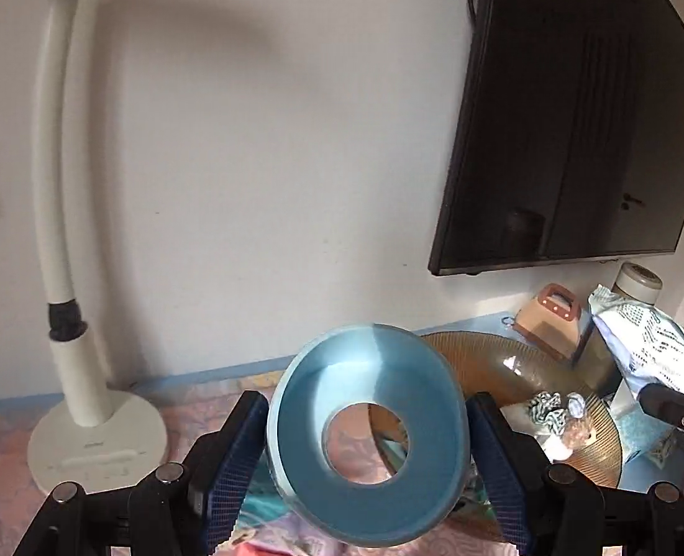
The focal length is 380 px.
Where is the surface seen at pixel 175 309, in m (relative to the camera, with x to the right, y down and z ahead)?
(-0.184, 0.032, 0.393)

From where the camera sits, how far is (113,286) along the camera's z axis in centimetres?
34.8

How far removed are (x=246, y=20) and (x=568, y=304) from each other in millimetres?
591

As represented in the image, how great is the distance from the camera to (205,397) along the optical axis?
1.301 ft

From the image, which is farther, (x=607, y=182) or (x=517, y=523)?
(x=607, y=182)

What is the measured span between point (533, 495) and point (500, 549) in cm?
28.8

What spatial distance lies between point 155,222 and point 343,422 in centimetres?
28.3

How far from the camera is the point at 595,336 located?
0.465m

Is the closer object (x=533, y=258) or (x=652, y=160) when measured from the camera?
(x=533, y=258)

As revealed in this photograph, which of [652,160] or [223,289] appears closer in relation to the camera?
[223,289]

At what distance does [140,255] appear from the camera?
35.0cm

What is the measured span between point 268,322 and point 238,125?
23.3 centimetres

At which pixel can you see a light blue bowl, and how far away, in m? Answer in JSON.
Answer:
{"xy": [368, 381], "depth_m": 0.130}

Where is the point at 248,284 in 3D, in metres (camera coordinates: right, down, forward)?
(-0.105, 0.007, 0.422)

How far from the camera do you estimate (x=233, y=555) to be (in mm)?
237

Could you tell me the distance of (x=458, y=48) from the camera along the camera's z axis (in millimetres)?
389

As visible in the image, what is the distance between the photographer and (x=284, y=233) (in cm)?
41.4

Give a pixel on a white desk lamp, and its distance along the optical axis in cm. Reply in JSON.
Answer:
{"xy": [89, 431], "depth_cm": 30.0}

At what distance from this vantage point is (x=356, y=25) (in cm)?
33.2
